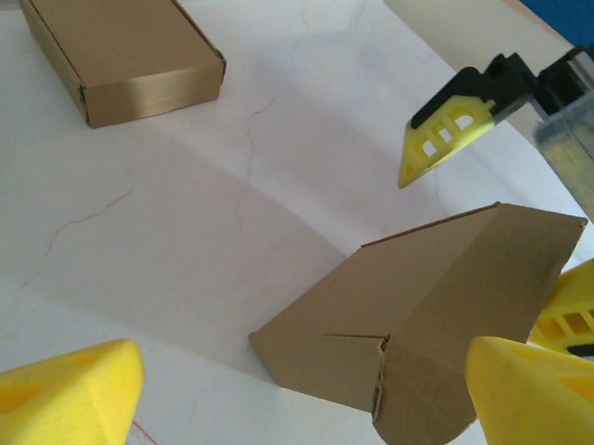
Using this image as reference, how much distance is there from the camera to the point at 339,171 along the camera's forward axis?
0.447 m

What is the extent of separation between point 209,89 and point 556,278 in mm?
382

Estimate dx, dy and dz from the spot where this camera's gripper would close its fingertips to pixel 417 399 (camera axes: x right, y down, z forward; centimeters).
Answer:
(4.9, 4.0, 6.0)

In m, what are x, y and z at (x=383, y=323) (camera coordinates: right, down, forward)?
(0.044, 0.052, 0.187)

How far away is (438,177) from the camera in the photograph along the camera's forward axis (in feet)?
1.651

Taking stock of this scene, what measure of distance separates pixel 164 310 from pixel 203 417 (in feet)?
0.289

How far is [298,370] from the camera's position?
24.9 cm

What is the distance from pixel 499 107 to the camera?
159 millimetres

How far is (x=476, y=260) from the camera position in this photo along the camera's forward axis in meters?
0.200

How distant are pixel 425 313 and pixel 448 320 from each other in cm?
1.1

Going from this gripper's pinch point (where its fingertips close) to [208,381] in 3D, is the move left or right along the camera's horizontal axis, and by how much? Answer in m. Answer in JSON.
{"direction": "left", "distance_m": 0.071}

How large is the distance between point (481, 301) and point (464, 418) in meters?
0.056

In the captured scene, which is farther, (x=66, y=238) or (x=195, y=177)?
(x=195, y=177)

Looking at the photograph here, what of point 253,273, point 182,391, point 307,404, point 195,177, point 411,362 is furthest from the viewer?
point 195,177

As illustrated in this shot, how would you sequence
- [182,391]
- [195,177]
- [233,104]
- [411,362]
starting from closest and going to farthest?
[411,362], [182,391], [195,177], [233,104]

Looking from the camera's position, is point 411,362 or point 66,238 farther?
point 66,238

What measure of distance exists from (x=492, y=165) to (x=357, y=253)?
0.332 m

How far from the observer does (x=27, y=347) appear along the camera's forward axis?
0.839ft

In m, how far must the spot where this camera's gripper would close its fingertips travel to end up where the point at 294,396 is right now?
0.229

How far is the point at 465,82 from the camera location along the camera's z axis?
0.164 metres

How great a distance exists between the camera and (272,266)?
0.351 meters

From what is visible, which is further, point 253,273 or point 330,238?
point 330,238

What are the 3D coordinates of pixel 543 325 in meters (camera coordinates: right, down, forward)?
(0.117, 0.049, 0.172)

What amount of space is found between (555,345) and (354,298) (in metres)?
0.114

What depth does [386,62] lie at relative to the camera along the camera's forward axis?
0.622m

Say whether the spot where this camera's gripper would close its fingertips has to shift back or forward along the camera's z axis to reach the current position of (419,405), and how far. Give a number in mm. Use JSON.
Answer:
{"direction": "forward", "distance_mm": 59}

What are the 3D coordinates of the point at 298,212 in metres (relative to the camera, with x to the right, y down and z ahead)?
(0.001, -0.010, 0.395)
